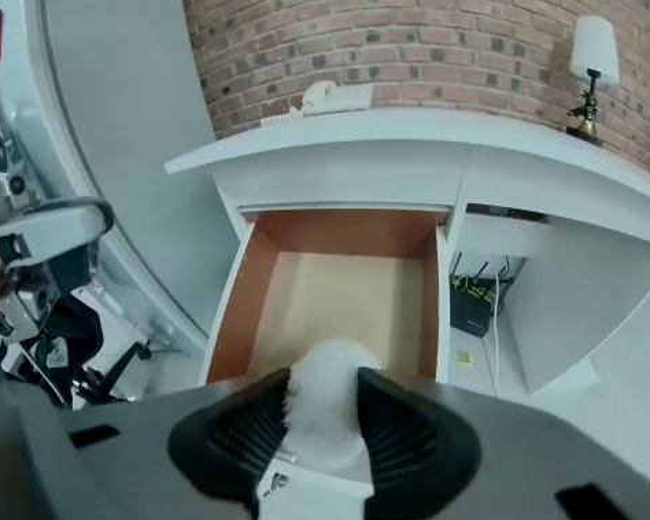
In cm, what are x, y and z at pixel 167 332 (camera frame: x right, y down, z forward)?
(-60.3, 27.3, 65.4)

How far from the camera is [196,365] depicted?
0.728 meters

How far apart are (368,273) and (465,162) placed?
0.736 ft

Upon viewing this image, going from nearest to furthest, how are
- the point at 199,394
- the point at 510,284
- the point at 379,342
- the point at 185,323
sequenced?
the point at 199,394 < the point at 379,342 < the point at 185,323 < the point at 510,284

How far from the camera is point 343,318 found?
0.327 m

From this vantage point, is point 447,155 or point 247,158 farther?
point 247,158

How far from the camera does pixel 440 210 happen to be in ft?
0.746

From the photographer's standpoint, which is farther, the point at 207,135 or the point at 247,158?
the point at 207,135

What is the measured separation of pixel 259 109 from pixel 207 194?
0.366m

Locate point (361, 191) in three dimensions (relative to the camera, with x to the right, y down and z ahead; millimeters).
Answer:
(42, -79, 231)

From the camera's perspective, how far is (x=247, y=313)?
1.044 ft

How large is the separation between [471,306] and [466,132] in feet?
2.860

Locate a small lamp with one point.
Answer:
[591,59]

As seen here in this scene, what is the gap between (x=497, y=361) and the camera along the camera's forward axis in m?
0.606

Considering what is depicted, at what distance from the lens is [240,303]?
0.301 m

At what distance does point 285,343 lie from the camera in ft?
1.075

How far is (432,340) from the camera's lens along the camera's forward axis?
8.73 inches

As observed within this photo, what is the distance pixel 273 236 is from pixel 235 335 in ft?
0.582
